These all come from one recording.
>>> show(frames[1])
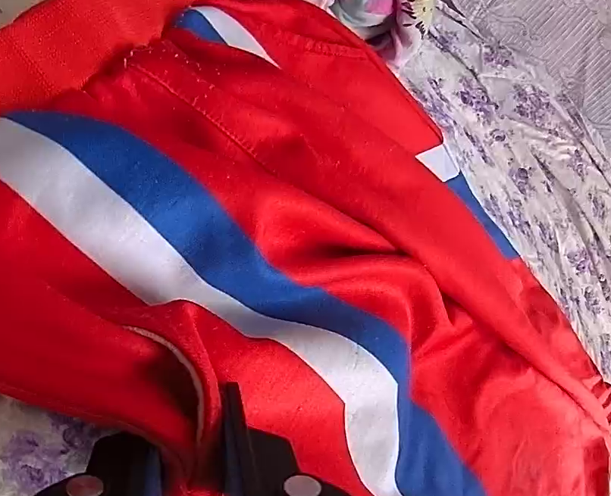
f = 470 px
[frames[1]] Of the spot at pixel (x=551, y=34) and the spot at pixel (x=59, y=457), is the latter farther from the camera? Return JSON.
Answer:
{"value": false}
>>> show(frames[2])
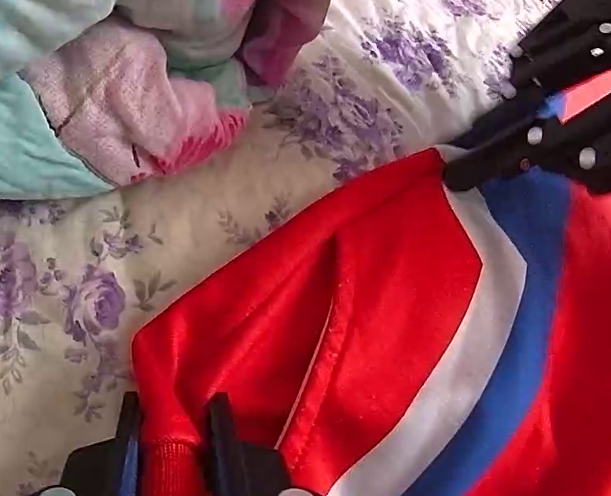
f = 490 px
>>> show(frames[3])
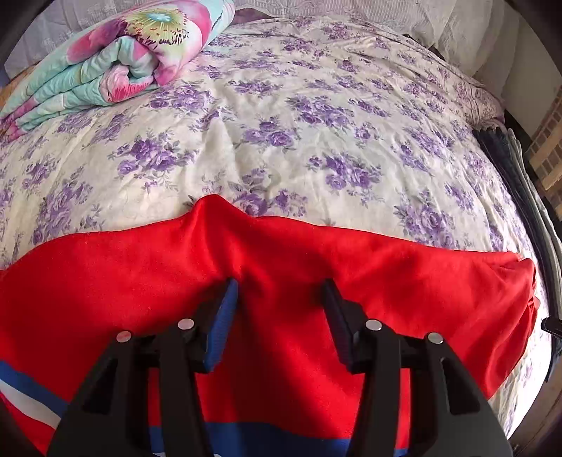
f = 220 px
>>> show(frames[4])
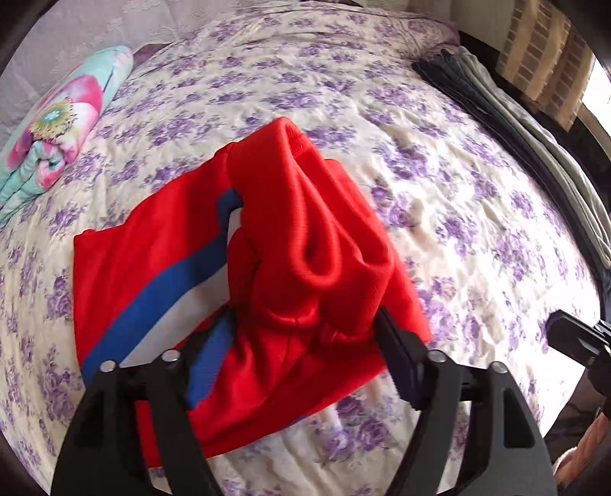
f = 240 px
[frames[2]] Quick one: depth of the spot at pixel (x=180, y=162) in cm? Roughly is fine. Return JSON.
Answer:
{"value_cm": 14}
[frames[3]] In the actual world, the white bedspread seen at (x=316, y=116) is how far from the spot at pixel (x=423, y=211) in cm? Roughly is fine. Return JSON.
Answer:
{"value_cm": 14}
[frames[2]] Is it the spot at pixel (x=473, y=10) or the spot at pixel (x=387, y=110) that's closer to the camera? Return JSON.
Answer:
{"value": "spot at pixel (x=387, y=110)"}
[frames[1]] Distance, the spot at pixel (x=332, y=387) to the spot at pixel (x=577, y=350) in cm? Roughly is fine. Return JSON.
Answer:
{"value_cm": 36}
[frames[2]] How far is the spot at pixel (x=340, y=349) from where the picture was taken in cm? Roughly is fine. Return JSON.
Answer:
{"value_cm": 13}
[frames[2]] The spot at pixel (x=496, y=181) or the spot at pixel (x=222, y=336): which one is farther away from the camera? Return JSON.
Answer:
{"value": "spot at pixel (x=496, y=181)"}
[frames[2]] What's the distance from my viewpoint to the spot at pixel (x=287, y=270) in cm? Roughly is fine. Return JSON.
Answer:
{"value_cm": 14}
